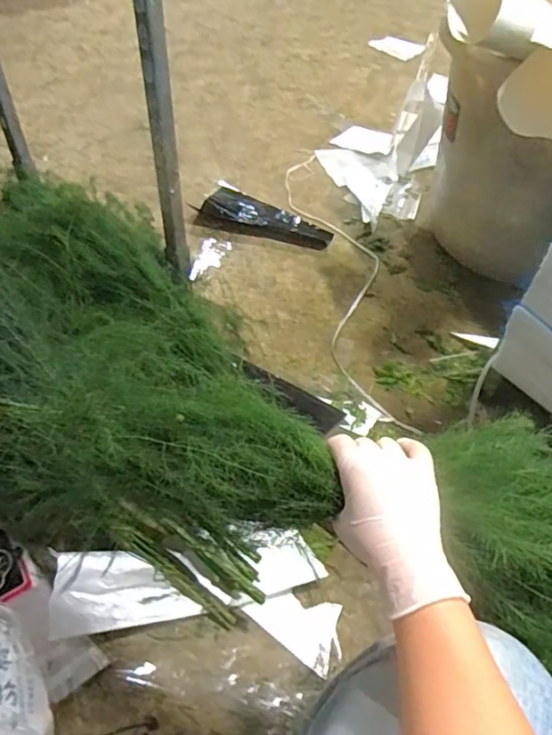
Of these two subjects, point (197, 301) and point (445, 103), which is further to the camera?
point (445, 103)

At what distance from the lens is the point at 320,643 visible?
90.4 cm

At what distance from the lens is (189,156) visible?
6.161 ft

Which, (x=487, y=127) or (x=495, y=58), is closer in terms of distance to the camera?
(x=495, y=58)

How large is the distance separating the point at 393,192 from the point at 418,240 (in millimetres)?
280

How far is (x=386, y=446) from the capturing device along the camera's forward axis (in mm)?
485

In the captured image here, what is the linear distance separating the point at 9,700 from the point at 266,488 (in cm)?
50.6

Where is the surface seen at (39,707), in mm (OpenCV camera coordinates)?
(-320, 461, 730)

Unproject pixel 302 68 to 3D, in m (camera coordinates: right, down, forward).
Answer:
(0.118, -1.350, 2.428)

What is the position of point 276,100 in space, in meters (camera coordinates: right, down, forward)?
(0.002, -1.106, 2.227)

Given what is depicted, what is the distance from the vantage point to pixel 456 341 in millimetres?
1382

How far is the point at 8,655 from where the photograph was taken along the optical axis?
2.350 feet

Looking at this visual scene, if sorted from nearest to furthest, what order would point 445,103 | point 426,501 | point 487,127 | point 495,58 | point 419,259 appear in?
point 426,501 < point 495,58 < point 487,127 < point 445,103 < point 419,259

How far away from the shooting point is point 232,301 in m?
1.345

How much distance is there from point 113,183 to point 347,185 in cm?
78.9

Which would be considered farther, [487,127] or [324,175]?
[324,175]

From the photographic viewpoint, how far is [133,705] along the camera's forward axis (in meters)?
0.850

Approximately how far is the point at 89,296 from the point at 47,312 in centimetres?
8.3

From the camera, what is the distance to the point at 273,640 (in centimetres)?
91.2

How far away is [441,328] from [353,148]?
0.942 metres

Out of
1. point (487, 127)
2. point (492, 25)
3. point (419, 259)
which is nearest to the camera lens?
point (492, 25)

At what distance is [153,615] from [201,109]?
190.3 cm

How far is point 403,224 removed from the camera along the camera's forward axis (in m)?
1.689
